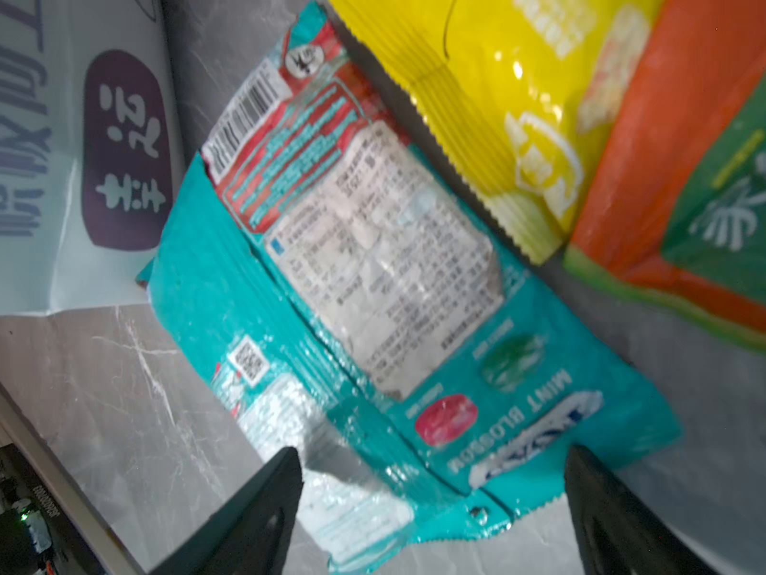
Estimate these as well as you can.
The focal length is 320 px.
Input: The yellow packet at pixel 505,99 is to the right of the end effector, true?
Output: yep
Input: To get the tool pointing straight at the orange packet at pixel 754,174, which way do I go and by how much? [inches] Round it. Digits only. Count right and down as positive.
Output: +2, -3
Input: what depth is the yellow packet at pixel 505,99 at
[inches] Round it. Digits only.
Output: 3
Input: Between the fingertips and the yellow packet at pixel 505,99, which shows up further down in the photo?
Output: the fingertips
